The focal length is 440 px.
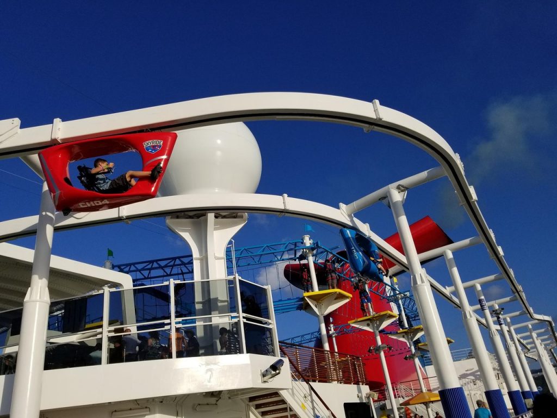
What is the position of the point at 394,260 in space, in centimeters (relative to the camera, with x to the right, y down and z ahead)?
(363, 162, 1370)

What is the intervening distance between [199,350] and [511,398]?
1584cm

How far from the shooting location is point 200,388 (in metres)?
6.95

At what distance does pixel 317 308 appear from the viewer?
55.4 feet

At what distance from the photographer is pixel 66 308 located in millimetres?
7738

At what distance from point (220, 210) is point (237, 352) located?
410cm

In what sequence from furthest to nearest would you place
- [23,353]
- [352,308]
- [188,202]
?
[352,308]
[188,202]
[23,353]

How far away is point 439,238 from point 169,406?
65.8 feet

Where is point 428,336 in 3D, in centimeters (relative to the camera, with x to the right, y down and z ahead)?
(290, 246, 845)

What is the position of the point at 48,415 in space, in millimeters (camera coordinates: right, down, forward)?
(-3683, 3308, 7031)

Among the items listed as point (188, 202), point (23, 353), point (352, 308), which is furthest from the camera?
point (352, 308)

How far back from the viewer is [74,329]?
758 cm

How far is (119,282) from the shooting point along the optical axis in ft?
43.4

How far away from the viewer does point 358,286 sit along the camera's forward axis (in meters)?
17.8

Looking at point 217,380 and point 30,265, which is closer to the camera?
point 217,380

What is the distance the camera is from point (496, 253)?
48.7ft

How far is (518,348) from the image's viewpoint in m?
31.1

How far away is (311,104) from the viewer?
702 centimetres

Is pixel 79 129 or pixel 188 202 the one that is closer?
pixel 79 129

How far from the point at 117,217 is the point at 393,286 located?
1983 cm

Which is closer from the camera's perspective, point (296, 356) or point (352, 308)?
point (296, 356)

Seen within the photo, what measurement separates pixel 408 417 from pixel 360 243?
1347 cm

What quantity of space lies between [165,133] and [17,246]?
290 inches
